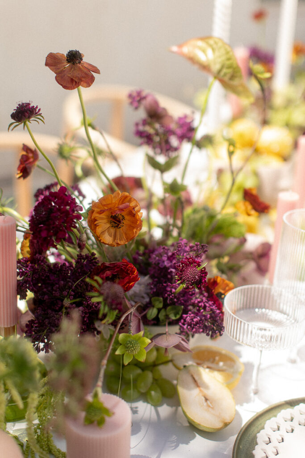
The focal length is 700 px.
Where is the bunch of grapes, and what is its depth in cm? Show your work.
Pixel: (139, 378)
Edges: (105, 373), (174, 385)
Apparent size = √((174 − 105)² + (385 − 373)²) = 70 px
Real size ≈ 8.0 cm
Depth = focal length × real size / apparent size = 700 × 8.0 / 70 = 80.0 cm
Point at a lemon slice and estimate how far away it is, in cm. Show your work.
Pixel: (212, 362)
Edges: (174, 354), (242, 372)
Apparent size = √((242 − 174)² + (372 − 354)²) = 70 px
Real size ≈ 8.3 cm
Depth = focal length × real size / apparent size = 700 × 8.3 / 70 = 83.0 cm
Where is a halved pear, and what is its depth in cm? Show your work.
Pixel: (205, 399)
Edges: (182, 368), (224, 426)
Apparent size = √((224 − 182)² + (426 − 368)²) = 72 px
Real size ≈ 7.7 cm
Depth = focal length × real size / apparent size = 700 × 7.7 / 72 = 74.9 cm
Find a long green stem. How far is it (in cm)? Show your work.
Pixel: (92, 142)
Edges: (77, 88), (114, 190)
Apparent size = √((114 − 77)² + (190 − 88)²) = 109 px
Real size ≈ 11.6 cm
Depth = focal length × real size / apparent size = 700 × 11.6 / 109 = 74.5 cm
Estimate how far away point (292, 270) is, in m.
0.843
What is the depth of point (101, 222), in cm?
68.1
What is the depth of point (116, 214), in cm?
68.1
